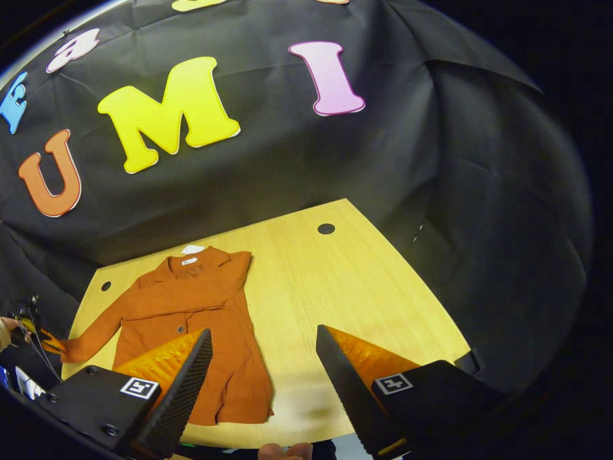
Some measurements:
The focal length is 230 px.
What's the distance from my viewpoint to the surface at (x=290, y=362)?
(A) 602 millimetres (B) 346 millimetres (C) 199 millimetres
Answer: B
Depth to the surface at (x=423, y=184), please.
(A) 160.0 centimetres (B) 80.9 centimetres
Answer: B
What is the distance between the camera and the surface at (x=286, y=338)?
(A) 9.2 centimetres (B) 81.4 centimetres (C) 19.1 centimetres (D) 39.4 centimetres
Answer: D
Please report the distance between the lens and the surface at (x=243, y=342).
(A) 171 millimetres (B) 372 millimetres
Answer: B
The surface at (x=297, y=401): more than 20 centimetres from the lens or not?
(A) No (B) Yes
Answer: B
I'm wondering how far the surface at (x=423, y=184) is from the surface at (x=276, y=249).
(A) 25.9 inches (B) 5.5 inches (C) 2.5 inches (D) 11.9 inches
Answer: A
